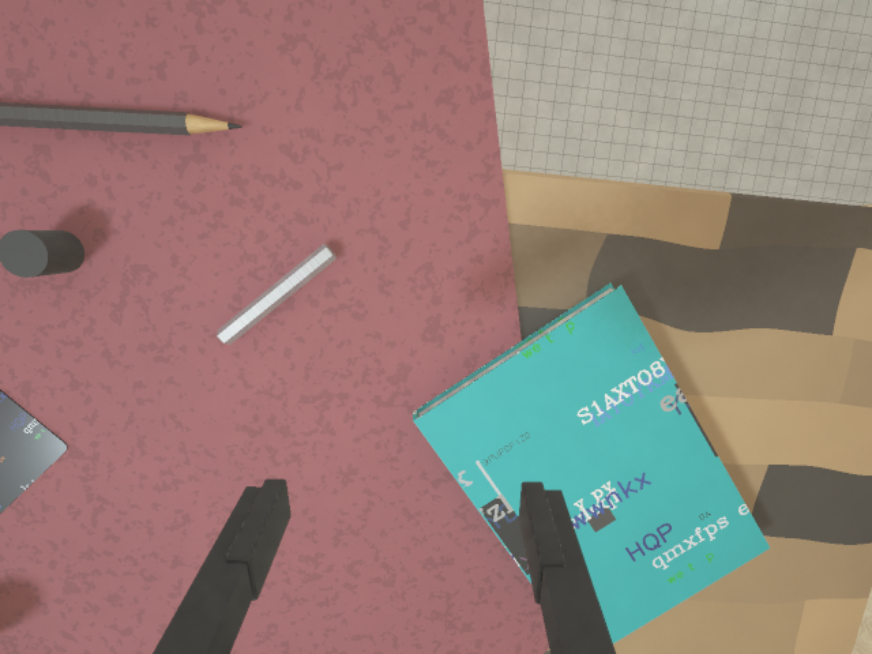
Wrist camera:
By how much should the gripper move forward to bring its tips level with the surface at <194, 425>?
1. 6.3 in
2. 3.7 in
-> 2
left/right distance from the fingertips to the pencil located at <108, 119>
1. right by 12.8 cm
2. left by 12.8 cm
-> 2
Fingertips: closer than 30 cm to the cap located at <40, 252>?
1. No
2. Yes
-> 2
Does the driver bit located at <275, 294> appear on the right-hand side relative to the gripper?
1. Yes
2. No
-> 2
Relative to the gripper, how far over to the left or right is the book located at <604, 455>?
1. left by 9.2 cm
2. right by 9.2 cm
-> 2
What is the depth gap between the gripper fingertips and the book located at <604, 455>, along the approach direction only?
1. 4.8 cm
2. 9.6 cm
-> 2
